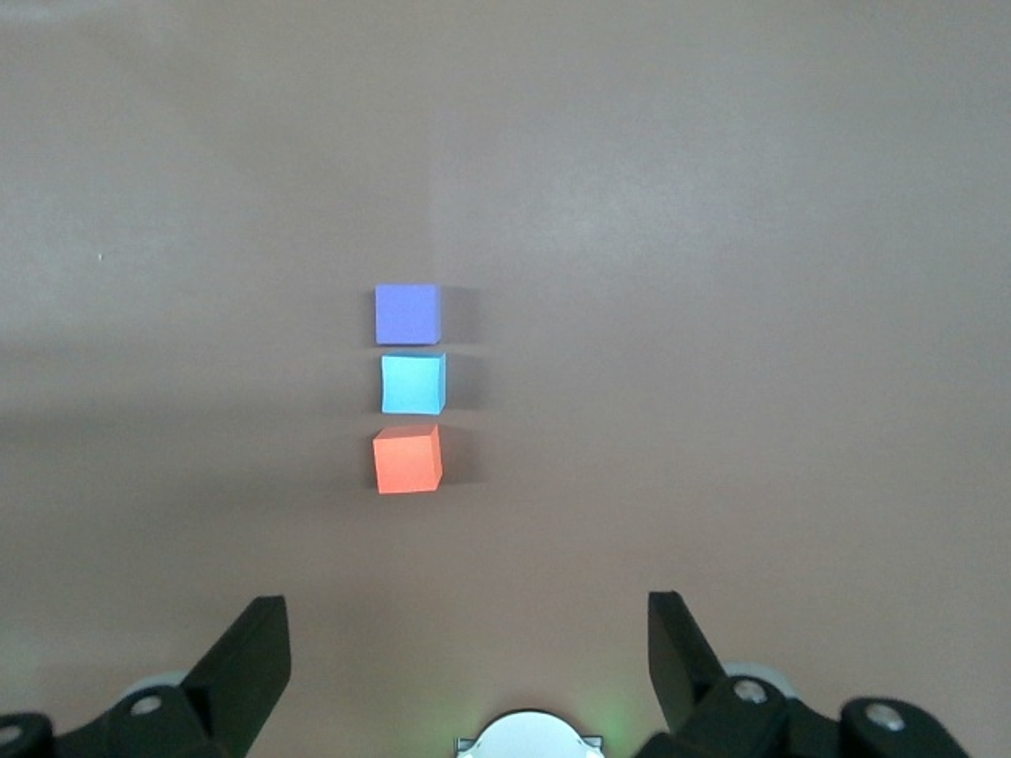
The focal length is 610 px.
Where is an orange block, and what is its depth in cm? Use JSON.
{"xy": [408, 450], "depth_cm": 65.2}
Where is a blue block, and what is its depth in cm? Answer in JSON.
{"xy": [408, 308], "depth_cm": 62.4}
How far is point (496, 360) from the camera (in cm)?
69.5
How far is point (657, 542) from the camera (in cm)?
73.0
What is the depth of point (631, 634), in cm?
75.1
